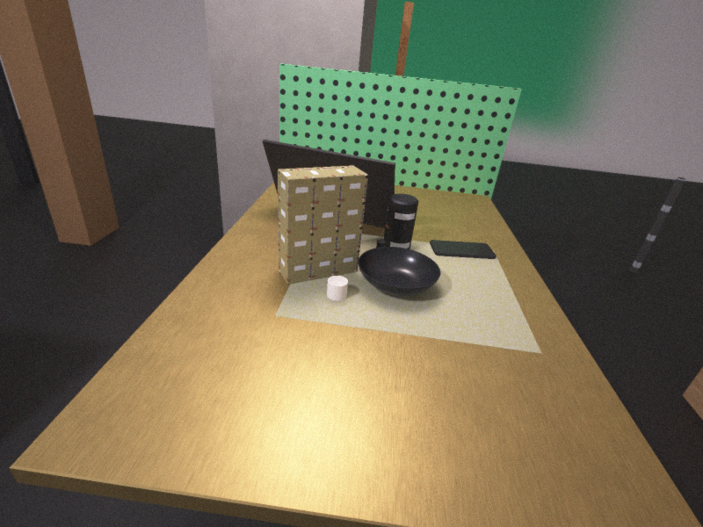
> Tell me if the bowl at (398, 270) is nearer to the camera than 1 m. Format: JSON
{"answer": true}
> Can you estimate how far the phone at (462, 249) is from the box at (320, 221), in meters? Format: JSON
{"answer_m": 0.391}
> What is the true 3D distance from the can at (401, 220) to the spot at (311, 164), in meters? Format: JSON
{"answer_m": 0.261}
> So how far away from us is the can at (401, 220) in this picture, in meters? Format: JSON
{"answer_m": 0.855}
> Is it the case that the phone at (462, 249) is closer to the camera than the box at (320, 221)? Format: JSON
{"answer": false}
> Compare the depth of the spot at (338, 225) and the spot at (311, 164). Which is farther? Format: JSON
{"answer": "spot at (311, 164)"}
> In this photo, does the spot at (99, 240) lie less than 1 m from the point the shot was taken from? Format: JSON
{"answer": false}
